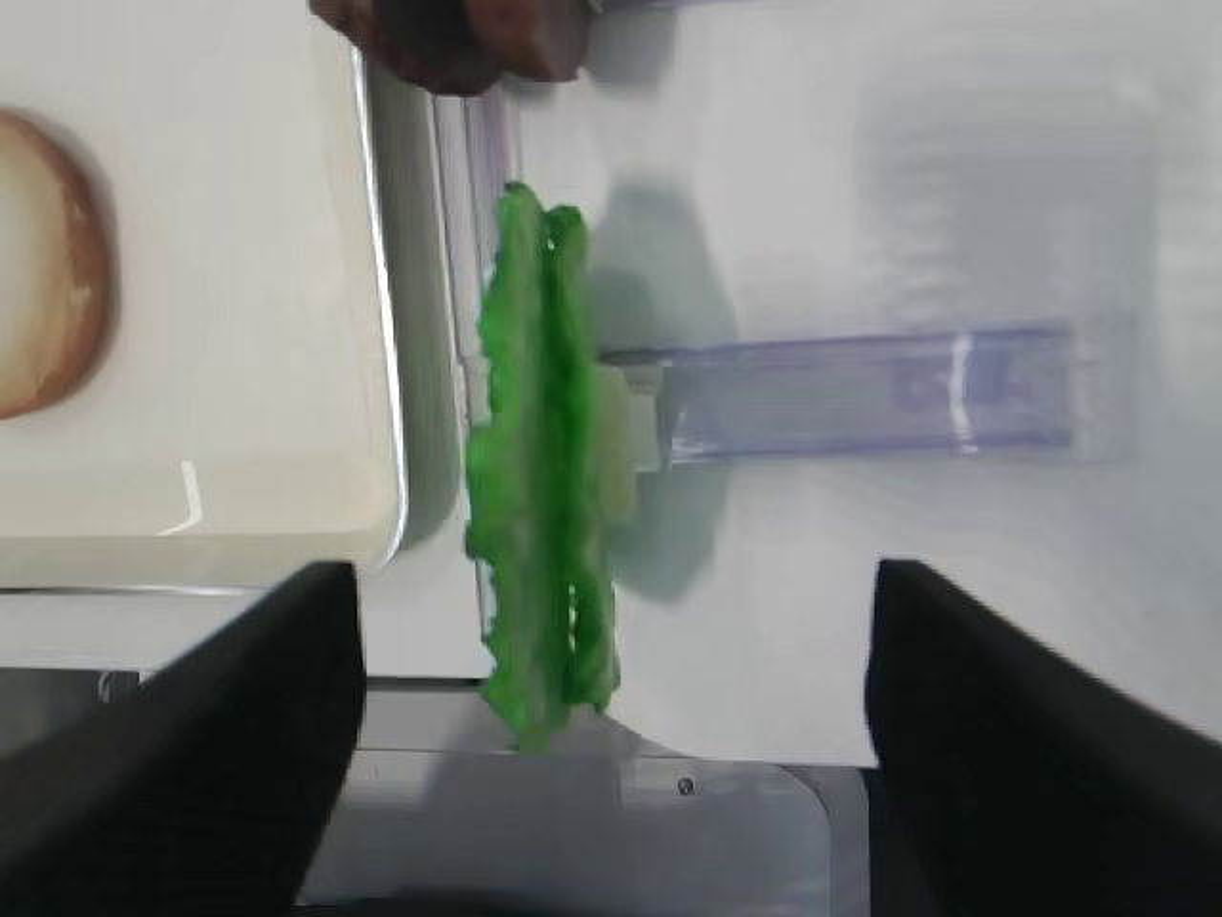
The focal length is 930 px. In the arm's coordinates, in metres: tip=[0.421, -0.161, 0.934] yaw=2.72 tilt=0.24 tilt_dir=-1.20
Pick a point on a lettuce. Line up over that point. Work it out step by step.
Lettuce: pixel (543, 495)
Spot straight below the gripper: (701, 406)
Offset right in the image ~ -0.021 m
Offset up in the image ~ 0.003 m
Image right, in the arm's axes = (cos(yaw), sin(yaw)) = (cos(2.72), sin(2.72)) = (-0.912, 0.409)
Image up, in the arm's axes = (-sin(yaw), cos(yaw)) = (-0.409, -0.912)
Move = offset right * image right + offset up * image up = -0.021 * (-0.912, 0.409) + 0.003 * (-0.409, -0.912) = (0.018, -0.011) m
Goal = tip + move = (0.421, -0.161) + (0.018, -0.011) = (0.439, -0.172) m
Length of the move = sqrt(0.018**2 + (-0.011)**2) = 0.021 m
Lined up before moving (within 0.02 m)? 0.021 >= 0.02, so no
